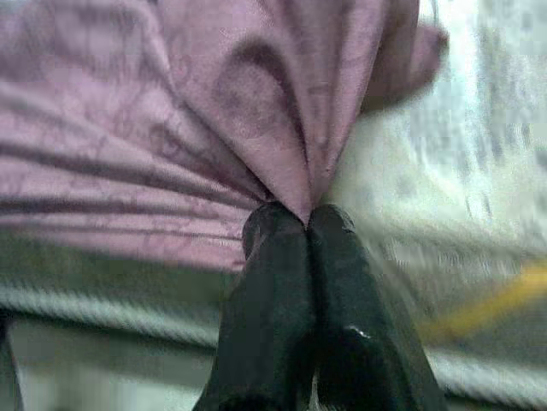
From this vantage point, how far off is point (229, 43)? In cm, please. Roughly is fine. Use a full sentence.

Seen from the camera, point (229, 43) lies at a depth of 9 cm.

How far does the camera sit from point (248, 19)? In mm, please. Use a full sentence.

Point (248, 19) sits 85 mm from the camera.

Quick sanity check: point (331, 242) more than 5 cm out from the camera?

yes

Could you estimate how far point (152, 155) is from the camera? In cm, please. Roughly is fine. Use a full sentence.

Looking through the camera, point (152, 155) is about 11 cm away.

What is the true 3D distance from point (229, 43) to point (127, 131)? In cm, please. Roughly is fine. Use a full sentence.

Between point (229, 43) and point (127, 131), the distance is 5 cm.

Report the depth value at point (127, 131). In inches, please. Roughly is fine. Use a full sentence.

The range from the camera to point (127, 131) is 5 in.

